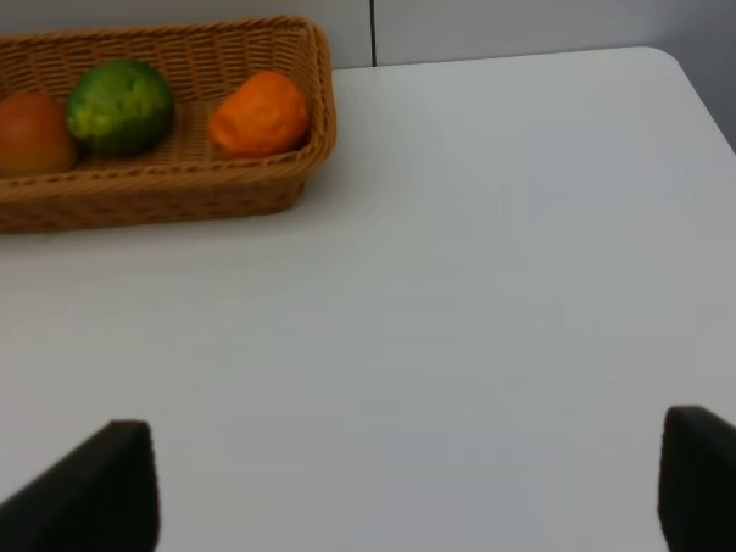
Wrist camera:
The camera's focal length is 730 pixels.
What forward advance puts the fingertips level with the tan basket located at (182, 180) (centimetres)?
37.2 cm.
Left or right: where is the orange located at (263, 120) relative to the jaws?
Left.
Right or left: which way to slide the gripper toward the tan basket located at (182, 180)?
Left.
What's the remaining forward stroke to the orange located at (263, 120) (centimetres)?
41.5 cm.
